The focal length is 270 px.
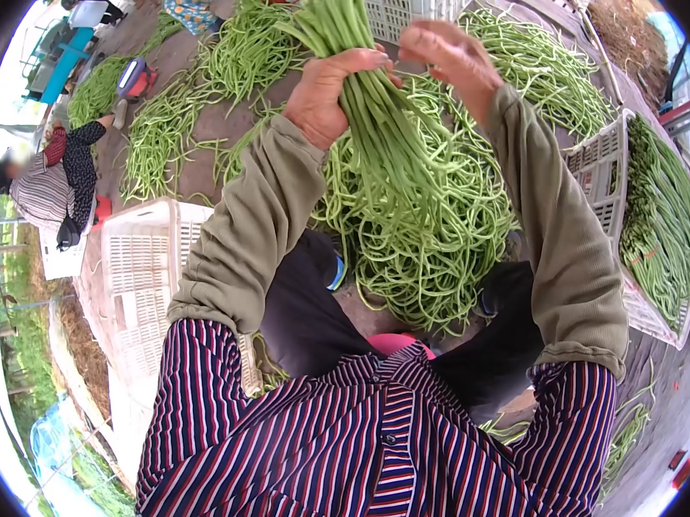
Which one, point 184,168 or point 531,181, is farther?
point 184,168

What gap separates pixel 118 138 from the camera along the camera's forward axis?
3.297 feet

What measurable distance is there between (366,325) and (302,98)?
2.028ft

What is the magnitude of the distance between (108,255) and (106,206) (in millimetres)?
853

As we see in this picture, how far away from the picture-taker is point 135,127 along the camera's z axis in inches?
37.12

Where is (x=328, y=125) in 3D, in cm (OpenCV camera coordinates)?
(-1.5, -12.3, 22.3)

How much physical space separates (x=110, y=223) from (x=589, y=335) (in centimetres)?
103.5

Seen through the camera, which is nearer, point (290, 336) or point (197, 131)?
point (290, 336)

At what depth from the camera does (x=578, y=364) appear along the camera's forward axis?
138 mm

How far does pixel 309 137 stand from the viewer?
223 millimetres

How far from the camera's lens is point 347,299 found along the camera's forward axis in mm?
729

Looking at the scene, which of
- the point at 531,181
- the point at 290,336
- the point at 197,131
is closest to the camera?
the point at 531,181

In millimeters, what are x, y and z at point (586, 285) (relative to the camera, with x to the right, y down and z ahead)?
(209, 23, 157)

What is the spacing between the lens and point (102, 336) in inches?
47.81

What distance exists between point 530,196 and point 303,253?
29.1 cm

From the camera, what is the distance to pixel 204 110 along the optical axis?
814 millimetres

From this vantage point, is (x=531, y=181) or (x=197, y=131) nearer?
(x=531, y=181)

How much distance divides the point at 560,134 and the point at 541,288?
76.7 centimetres

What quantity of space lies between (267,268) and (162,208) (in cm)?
40.7

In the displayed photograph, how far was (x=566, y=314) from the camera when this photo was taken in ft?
0.54

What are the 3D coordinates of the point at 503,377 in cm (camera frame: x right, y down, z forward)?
(21.1, 15.8, 28.2)

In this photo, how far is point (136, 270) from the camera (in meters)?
0.70

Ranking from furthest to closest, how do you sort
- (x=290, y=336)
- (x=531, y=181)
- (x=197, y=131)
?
(x=197, y=131) → (x=290, y=336) → (x=531, y=181)
